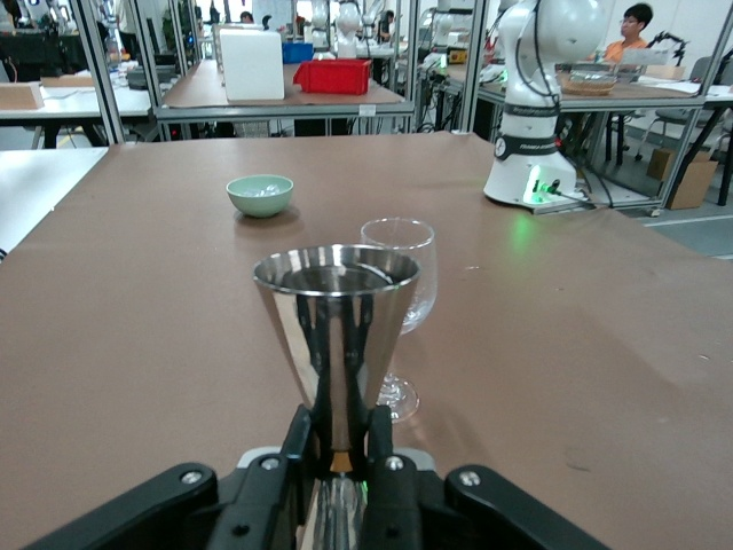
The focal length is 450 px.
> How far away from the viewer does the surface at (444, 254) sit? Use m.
Approx. 0.769m.
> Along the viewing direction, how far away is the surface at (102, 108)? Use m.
Approx. 1.300m.
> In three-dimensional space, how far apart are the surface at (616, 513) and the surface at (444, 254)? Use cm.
Approx. 47.4cm.
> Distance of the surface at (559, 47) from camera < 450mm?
Nope.
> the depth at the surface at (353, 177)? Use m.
Approx. 1.141m.
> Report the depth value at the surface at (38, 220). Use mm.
Approx. 878mm.
